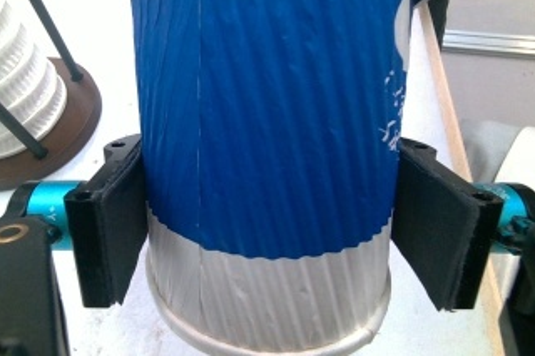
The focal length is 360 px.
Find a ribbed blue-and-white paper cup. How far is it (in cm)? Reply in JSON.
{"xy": [273, 34], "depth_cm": 5.9}
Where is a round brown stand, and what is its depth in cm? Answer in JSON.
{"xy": [2, 174], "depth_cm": 21.2}
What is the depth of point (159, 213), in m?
0.082
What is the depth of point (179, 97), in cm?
6.7
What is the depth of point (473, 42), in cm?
97.8
